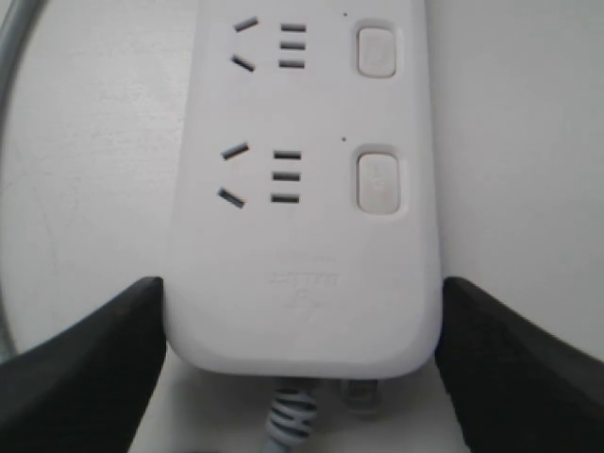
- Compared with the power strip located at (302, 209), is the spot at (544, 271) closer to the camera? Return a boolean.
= False
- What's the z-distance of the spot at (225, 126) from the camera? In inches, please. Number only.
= 4.9
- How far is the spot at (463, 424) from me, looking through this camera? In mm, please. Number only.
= 70
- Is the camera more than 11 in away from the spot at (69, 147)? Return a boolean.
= False
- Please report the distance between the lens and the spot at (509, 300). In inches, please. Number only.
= 5.7
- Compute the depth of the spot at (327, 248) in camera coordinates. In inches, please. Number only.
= 4.5
